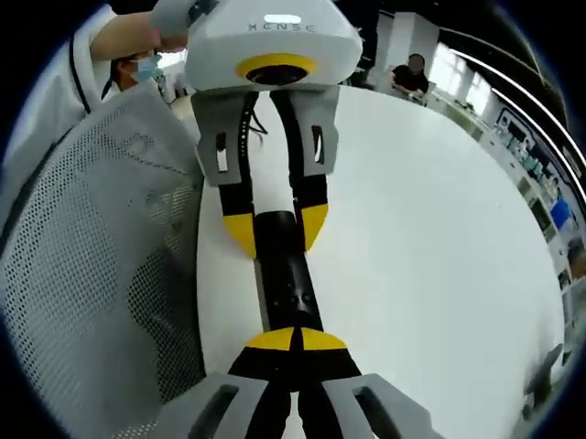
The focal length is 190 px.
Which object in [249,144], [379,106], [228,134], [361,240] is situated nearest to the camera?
[228,134]

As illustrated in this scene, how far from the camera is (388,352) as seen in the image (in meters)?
0.125

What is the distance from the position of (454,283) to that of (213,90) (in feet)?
0.930

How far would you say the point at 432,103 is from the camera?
69.93 inches

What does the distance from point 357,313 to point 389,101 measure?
2.499ft

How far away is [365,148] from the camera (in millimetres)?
290

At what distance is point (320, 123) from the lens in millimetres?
112

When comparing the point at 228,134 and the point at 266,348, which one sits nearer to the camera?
the point at 266,348

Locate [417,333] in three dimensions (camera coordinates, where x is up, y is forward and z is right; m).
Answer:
(-0.091, 0.134, 0.112)

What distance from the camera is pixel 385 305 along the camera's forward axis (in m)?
0.149

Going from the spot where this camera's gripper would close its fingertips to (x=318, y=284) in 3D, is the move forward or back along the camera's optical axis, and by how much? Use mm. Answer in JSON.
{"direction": "forward", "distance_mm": 30}

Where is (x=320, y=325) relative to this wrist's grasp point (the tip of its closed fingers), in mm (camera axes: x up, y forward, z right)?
(-13, 5, 8)

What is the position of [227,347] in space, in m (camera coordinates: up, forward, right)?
(-0.087, 0.123, -0.051)

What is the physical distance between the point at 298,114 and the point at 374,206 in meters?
0.148

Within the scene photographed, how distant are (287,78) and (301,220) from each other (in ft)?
0.359

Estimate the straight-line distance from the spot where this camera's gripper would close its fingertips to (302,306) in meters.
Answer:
0.012

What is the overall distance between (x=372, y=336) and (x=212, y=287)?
14.0cm

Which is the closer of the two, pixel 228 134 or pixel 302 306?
pixel 228 134

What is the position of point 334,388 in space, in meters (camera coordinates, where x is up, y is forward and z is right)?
(-0.051, 0.047, 0.013)

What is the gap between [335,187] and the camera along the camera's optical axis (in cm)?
22.5

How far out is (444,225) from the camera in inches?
8.21

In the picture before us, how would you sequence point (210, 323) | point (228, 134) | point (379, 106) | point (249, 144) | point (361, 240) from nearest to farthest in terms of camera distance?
point (228, 134) < point (210, 323) < point (361, 240) < point (249, 144) < point (379, 106)

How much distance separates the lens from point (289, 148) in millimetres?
129

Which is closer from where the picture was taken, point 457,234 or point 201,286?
point 201,286

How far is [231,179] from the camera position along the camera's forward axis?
0.416 feet

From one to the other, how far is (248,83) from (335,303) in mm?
165

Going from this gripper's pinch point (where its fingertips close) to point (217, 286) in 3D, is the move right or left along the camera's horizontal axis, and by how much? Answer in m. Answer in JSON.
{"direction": "left", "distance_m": 0.076}
